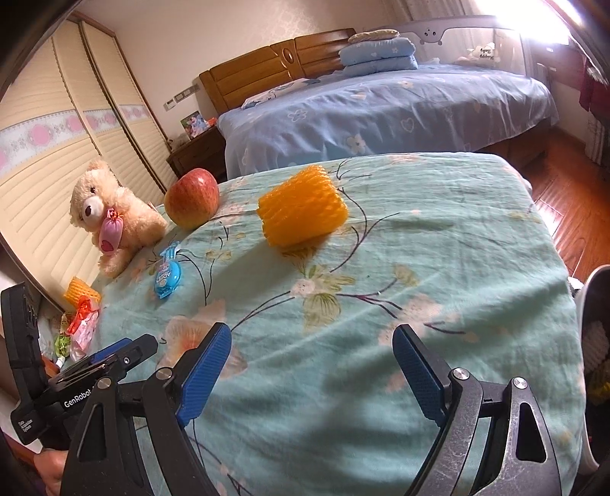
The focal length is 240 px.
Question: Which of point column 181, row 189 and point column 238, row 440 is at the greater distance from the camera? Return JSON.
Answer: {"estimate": "point column 181, row 189"}

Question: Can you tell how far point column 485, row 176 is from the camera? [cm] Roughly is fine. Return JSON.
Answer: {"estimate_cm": 19}

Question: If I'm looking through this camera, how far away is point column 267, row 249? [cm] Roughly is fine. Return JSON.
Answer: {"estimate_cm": 23}

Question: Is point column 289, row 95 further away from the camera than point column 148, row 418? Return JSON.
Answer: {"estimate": true}

